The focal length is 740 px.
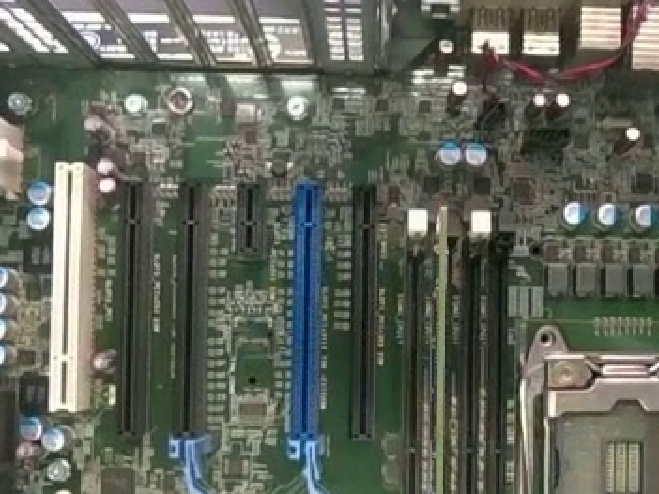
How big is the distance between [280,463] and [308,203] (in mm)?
93

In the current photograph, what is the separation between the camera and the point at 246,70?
282 millimetres

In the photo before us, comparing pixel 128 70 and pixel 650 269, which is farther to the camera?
pixel 128 70

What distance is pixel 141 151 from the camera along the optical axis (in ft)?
0.920

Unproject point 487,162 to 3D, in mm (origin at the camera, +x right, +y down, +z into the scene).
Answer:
(58, -31, 273)

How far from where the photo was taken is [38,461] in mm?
267

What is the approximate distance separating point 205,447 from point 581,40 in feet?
0.626

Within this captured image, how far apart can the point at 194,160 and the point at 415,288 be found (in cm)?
9.3

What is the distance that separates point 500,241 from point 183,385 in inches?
4.80

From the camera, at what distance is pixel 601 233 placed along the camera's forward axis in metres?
0.266

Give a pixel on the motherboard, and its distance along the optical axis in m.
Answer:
(233, 359), 0.269 m

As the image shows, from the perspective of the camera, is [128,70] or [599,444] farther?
[128,70]

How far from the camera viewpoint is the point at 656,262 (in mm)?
264

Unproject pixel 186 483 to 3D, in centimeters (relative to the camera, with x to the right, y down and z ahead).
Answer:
(-5.1, 8.5, 26.3)

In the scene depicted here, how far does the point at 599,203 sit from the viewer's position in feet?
0.881

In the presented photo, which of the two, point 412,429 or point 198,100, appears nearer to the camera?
point 412,429

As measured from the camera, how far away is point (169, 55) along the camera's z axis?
0.893ft

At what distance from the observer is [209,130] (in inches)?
11.04
